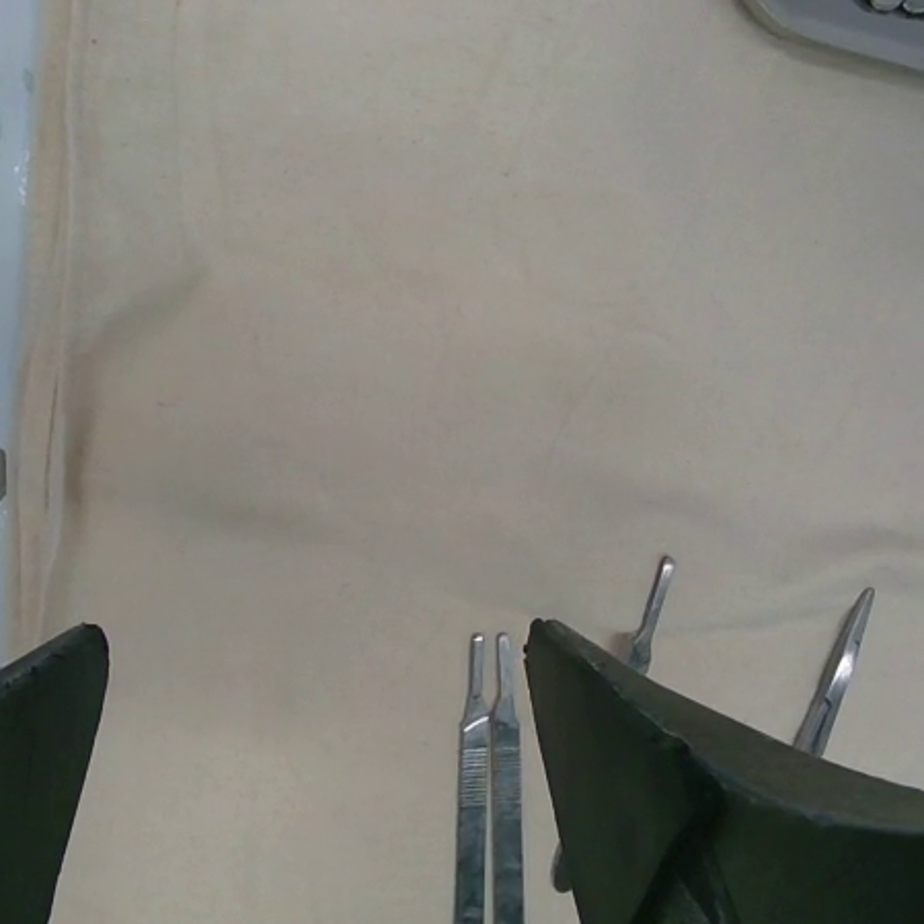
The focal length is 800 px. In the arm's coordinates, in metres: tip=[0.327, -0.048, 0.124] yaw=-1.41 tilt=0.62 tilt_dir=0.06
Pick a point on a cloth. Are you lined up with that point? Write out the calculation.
Cloth: pixel (456, 309)
Spot straight below the gripper: (307, 498)
Offset right in the image ~ 0.046 m
Offset up in the image ~ 0.059 m
Image right, in the arm's axes = (cos(yaw), sin(yaw)) = (cos(-1.41), sin(-1.41)) = (0.160, -0.987)
Image up, in the arm's axes = (-sin(yaw), cos(yaw)) = (0.987, 0.160)
Move = offset right * image right + offset up * image up = 0.046 * (0.160, -0.987) + 0.059 * (0.987, 0.160) = (0.066, -0.036) m
New position = tip + move = (0.327, -0.048) + (0.066, -0.036) = (0.393, -0.084) m
Length of the move = sqrt(0.066**2 + (-0.036)**2) = 0.075 m
Lined up (within 0.02 m)? 0.075 >= 0.02, so no
